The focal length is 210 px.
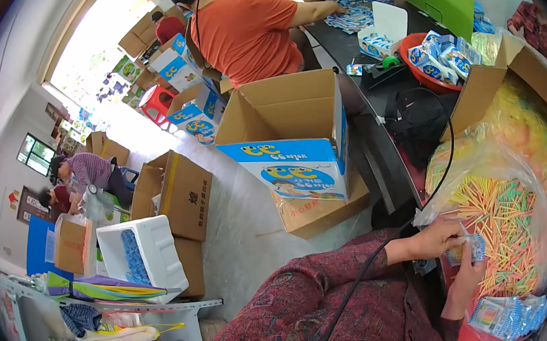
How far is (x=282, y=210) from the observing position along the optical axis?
35.58 inches

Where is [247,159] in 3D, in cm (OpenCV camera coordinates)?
(-6.9, -3.0, 54.3)

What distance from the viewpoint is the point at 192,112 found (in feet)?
4.38

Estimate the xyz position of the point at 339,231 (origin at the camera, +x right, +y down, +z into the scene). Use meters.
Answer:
(0.353, 0.327, 1.025)

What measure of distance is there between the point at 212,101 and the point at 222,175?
0.58m

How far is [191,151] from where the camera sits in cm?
176.0

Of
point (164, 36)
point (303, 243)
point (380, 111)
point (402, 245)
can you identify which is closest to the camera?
point (402, 245)

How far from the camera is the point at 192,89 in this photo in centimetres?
138.4

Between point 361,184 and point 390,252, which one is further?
point 361,184

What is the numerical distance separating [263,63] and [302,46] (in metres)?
0.38

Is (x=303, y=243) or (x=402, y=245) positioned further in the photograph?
(x=303, y=243)

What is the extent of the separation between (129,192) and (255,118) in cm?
134.9

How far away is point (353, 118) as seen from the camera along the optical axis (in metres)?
0.97

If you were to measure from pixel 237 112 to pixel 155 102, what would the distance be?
188.3cm

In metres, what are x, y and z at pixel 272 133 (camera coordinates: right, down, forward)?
(-0.005, -0.133, 0.741)

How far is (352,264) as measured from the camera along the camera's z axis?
0.32m

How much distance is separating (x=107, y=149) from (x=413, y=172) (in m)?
3.04

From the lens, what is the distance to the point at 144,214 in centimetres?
122.7

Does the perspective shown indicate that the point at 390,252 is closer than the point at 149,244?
Yes

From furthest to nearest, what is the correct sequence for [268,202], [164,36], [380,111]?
1. [164,36]
2. [268,202]
3. [380,111]

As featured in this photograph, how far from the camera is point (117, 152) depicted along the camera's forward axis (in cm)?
219.6

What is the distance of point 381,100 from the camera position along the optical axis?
51.3cm

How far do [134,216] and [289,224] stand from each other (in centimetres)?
104.6
